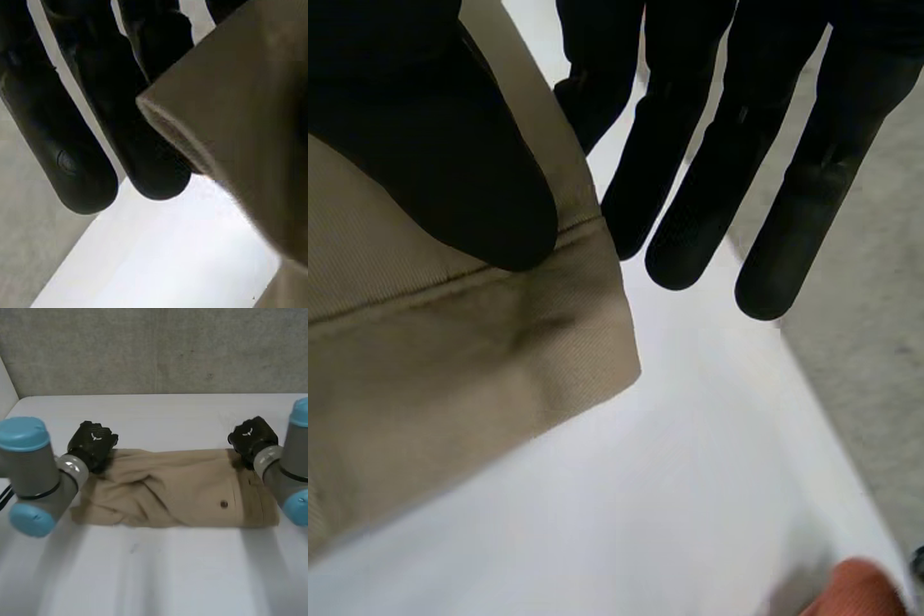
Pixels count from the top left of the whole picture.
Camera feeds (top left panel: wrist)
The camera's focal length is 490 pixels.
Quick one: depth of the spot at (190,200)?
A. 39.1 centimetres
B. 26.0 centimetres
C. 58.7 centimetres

A

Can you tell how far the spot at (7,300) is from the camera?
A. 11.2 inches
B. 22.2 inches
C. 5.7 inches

B

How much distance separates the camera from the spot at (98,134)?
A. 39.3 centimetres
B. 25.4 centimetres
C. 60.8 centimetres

C

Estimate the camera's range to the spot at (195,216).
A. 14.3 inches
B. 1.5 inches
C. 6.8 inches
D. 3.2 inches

A

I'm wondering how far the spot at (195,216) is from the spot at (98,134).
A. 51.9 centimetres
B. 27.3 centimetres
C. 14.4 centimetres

B

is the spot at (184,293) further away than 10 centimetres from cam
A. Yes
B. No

A

